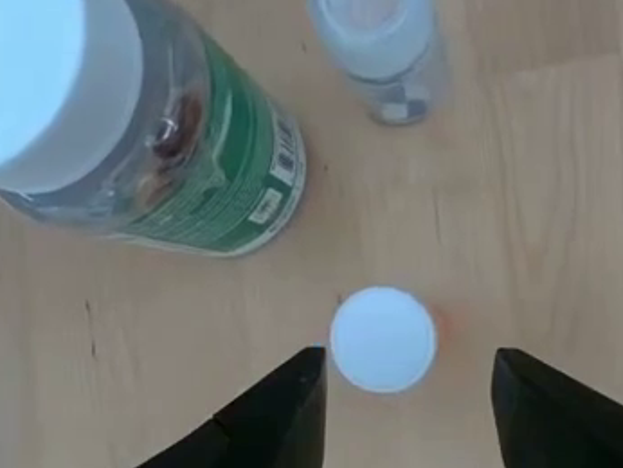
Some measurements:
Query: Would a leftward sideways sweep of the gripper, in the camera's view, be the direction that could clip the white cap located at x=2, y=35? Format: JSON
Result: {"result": "yes"}
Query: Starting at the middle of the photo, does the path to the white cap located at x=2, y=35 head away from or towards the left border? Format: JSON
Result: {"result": "towards"}
